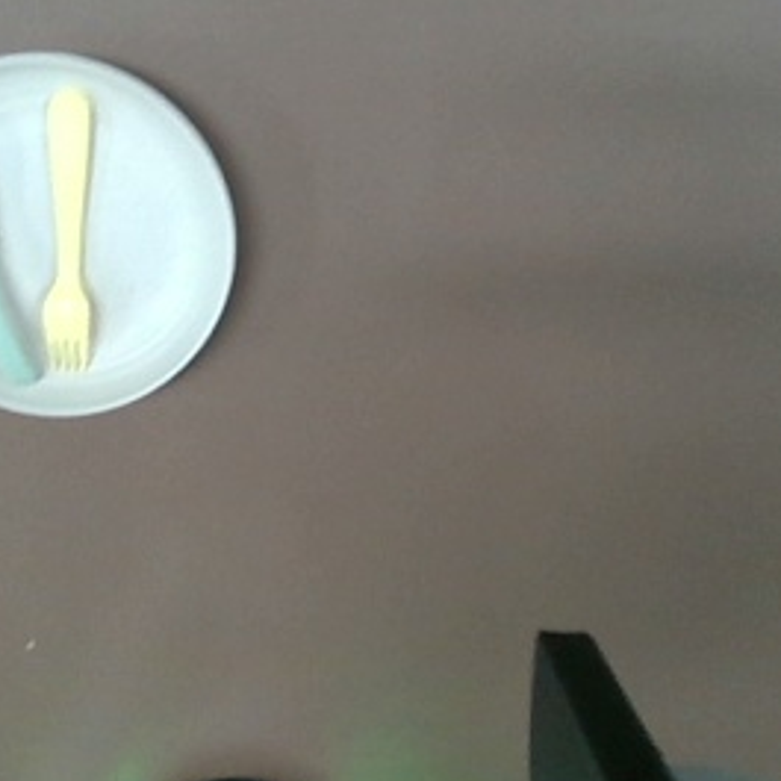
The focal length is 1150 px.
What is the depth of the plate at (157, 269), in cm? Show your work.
True span ≈ 20.0 cm
Edge pixels: (50, 54), (50, 414)
Span in the image = 414 - 54 = 360 px
Distance = focal length × true span / span in the image = 1150 × 20.0 / 360 = 63.9 cm
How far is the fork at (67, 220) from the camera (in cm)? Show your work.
True span ≈ 15.8 cm
Edge pixels: (65, 370), (69, 87)
Span in the image = √((69 - 65)² + (370 - 87)²) = 283 px
Distance = focal length × true span / span in the image = 1150 × 15.8 / 283 = 64.2 cm
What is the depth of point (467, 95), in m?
0.596
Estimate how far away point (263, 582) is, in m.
0.679
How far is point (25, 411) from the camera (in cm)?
64.5
